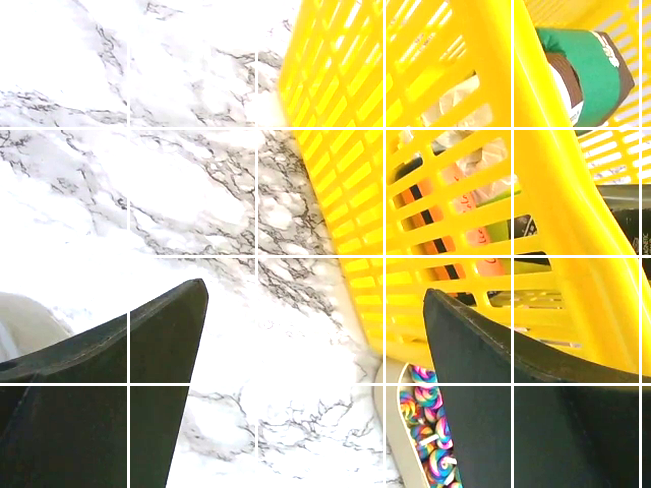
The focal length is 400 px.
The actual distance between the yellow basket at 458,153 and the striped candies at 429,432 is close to 0.254 metres.
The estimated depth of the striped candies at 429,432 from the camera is 0.331 metres.
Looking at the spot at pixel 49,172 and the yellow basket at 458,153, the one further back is the spot at pixel 49,172.
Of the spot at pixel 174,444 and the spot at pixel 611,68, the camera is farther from the spot at pixel 611,68.
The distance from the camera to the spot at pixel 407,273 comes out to 0.258 metres.
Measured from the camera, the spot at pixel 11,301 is 0.249 metres away.
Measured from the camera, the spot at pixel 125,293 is 0.277 metres away.
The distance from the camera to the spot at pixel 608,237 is 0.120 metres.
